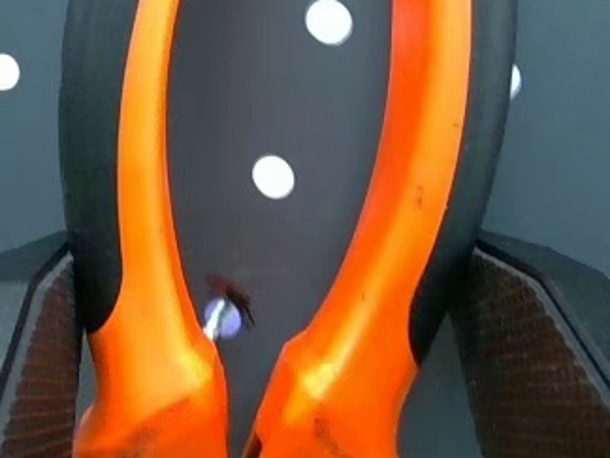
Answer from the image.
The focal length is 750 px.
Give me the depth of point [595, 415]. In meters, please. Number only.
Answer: 0.071
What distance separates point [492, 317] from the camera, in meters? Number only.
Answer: 0.091
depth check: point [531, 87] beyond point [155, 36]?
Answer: Yes
